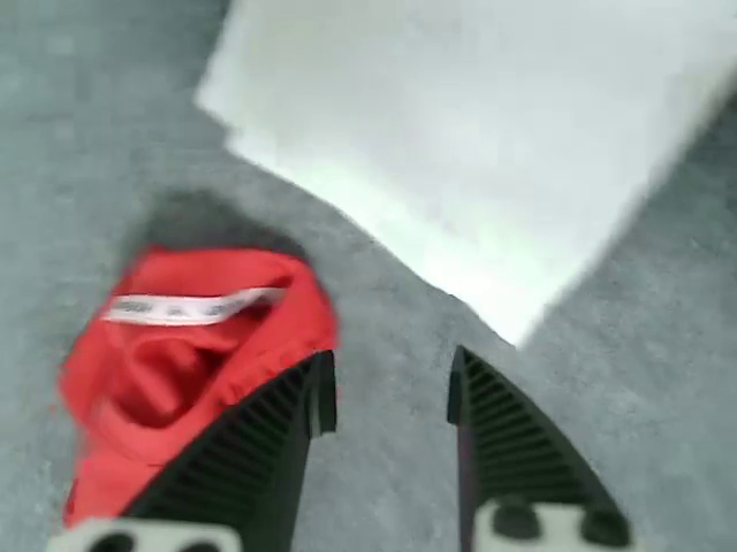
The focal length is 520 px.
Find the distance between the white shirt seen at (483, 138) and the camera.
Answer: 19.5 cm
Find the distance between the crumpled red shirt seen at (189, 345) and the camera.
Answer: 19.6 cm
Find the distance between the point at (599, 519) and the camera.
Answer: 7.4 cm
Find the distance between the point at (286, 363) and the camera.
Answer: 20.2 cm
Find the distance between the point at (688, 378) and the camera.
Answer: 21.0 cm
Find the distance between the point at (107, 366) and the camera.
Answer: 24.9 cm
what depth is the point at (214, 76) at
Answer: 20.4 cm
